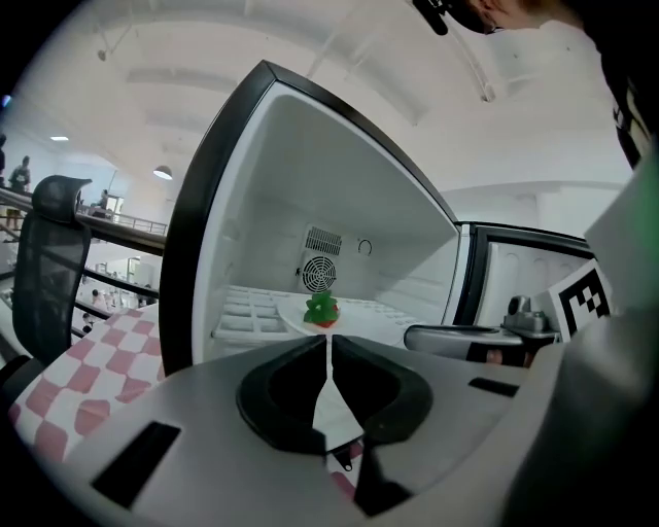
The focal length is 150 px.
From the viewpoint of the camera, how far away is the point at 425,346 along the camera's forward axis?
0.126 meters

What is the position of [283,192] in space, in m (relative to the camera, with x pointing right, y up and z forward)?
(-0.076, 0.117, 0.244)

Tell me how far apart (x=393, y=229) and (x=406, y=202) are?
0.118m

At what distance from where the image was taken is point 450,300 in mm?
251

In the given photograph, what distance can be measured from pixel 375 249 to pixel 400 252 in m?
0.071

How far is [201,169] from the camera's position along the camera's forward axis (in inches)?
2.52

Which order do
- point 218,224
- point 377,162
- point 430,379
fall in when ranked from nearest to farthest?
1. point 430,379
2. point 218,224
3. point 377,162

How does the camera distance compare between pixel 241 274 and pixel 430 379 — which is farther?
pixel 241 274

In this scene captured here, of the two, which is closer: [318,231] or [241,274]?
[241,274]

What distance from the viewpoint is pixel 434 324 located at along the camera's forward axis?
0.264m

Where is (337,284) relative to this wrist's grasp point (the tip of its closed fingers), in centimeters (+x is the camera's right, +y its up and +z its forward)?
(1.2, 0.0, 25.5)

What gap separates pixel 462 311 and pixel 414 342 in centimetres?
18.5

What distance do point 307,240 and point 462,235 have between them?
317 mm

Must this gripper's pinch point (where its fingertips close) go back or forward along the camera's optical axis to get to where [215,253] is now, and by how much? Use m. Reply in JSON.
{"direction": "back", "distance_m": 0.029}

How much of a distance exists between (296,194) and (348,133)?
0.493ft

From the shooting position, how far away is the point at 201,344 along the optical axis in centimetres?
7.5

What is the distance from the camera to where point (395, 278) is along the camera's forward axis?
36.1 cm

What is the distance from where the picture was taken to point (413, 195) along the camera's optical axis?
0.588ft

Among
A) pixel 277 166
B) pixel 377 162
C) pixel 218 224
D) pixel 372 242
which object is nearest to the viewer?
pixel 218 224

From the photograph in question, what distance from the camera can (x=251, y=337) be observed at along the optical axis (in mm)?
123

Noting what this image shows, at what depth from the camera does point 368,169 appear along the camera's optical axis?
15.2 centimetres

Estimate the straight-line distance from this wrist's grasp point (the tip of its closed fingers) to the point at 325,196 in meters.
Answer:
0.201

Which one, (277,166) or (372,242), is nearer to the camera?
(277,166)

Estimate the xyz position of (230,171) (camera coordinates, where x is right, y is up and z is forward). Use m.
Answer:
(-0.055, 0.051, 0.071)

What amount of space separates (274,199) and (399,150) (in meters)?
0.219

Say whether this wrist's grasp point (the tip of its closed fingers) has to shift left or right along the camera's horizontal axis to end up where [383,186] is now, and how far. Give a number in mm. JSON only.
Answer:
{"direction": "right", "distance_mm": 61}

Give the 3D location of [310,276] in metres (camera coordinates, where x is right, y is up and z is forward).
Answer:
(-0.038, -0.029, 0.320)
